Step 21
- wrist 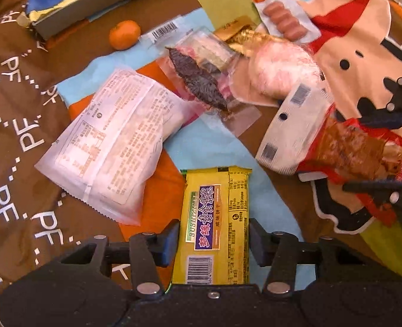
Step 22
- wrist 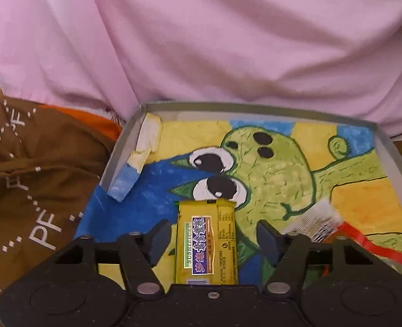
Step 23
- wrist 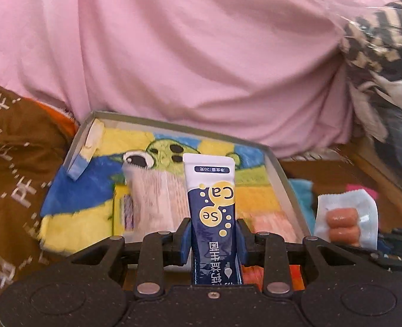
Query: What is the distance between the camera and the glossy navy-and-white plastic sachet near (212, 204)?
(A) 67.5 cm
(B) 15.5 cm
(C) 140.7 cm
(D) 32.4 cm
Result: B
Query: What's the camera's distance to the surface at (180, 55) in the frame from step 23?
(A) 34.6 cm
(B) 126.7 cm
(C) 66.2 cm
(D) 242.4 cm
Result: A
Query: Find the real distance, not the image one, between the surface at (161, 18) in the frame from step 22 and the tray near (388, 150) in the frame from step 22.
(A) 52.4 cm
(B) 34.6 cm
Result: B
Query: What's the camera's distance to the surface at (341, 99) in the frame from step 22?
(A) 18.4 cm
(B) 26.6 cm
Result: B
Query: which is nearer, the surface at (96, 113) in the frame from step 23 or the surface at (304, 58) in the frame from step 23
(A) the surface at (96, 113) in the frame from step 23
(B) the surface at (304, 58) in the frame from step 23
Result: A
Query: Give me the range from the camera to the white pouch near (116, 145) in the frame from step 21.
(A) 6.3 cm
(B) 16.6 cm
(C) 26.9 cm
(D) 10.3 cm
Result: B
